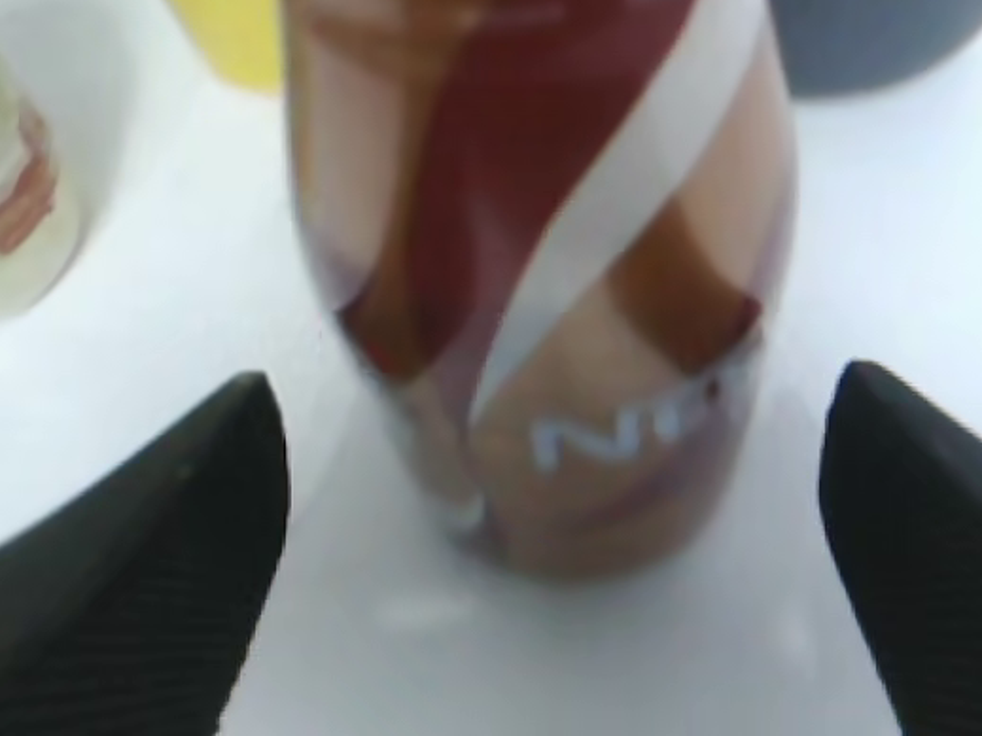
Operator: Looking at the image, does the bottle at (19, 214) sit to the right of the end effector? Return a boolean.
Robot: false
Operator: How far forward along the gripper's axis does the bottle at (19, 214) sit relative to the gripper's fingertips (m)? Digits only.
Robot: 0.057
